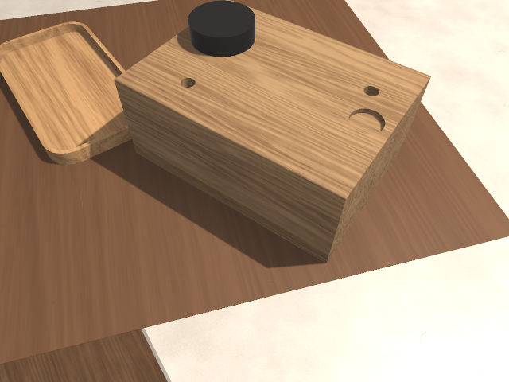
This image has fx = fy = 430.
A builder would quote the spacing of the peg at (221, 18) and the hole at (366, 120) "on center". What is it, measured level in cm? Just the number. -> 14
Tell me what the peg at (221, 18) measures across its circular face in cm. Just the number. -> 5
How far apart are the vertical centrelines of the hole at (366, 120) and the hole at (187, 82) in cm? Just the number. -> 13
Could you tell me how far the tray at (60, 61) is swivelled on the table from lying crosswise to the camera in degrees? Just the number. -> 54
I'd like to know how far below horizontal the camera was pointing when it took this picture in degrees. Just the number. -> 53
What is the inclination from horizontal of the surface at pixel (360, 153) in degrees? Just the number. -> 0
